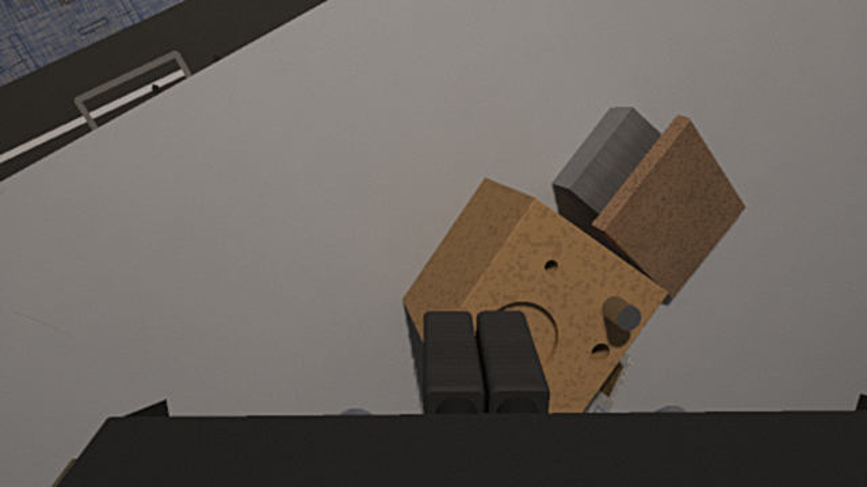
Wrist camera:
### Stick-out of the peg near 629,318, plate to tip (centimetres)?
1.3 cm

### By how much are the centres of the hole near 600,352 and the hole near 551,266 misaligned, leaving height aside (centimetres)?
4.3 cm

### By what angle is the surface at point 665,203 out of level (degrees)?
23°

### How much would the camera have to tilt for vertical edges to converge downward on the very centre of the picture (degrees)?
17°

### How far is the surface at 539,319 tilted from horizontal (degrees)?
1°

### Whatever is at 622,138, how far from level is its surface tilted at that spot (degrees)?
0°

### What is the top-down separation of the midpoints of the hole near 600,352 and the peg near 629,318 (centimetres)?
1.9 cm

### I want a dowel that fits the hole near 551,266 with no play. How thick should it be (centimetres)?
0.5 cm

